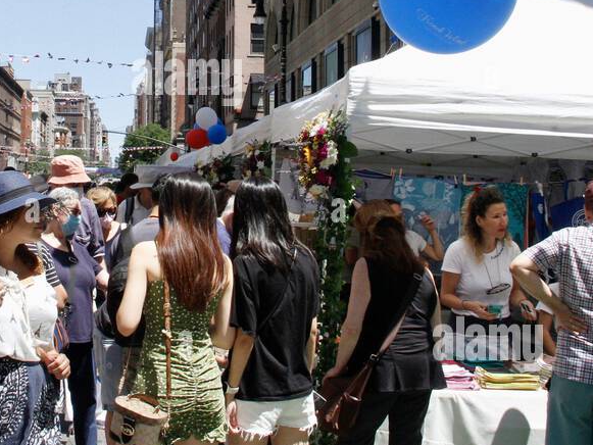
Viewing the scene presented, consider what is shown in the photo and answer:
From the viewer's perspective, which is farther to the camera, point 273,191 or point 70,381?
point 70,381

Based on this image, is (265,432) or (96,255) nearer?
(265,432)

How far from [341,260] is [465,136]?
9.98ft

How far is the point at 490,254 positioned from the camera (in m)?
6.51

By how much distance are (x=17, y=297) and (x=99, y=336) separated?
123 inches

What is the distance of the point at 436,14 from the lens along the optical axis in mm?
5714

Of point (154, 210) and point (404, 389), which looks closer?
point (404, 389)

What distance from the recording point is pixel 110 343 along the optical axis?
21.1 ft

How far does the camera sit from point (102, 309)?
14.7 feet

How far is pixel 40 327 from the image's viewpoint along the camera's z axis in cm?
365

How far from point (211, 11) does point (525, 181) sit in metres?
62.2

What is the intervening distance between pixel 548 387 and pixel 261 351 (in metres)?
1.88

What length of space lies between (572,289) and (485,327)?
1519mm

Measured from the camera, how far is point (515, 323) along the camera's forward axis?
643cm

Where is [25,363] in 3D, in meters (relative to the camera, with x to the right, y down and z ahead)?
(-1.13, 0.59, 3.56)

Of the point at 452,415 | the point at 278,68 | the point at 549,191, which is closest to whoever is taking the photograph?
the point at 452,415

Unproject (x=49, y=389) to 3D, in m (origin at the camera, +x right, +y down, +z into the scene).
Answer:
(-1.06, 0.72, 3.69)

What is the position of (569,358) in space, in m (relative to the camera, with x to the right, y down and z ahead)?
(1.41, 0.70, 4.86)

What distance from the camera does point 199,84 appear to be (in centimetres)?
6389

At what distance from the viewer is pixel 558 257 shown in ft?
16.0

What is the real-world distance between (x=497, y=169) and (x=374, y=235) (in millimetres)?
5637

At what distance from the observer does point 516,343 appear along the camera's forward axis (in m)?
6.29

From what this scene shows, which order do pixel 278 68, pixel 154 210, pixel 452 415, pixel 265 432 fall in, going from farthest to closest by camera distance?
1. pixel 278 68
2. pixel 154 210
3. pixel 452 415
4. pixel 265 432
